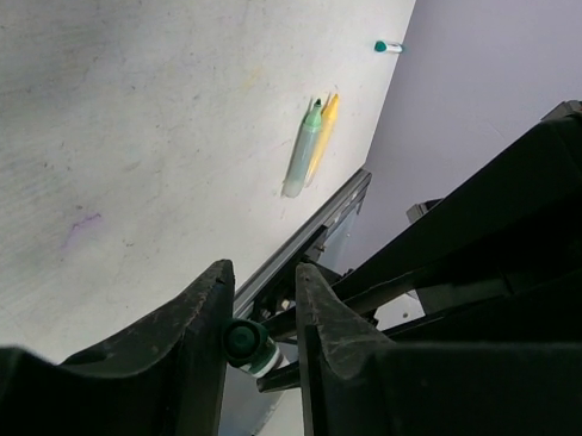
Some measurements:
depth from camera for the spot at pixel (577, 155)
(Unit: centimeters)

around 11.9 cm

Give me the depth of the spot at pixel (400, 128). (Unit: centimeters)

around 78.3 cm

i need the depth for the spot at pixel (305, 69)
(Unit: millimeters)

around 405 mm

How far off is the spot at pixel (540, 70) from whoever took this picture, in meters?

around 0.655 m

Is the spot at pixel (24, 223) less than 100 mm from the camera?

nope

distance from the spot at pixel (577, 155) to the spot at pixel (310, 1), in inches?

around 11.5 in

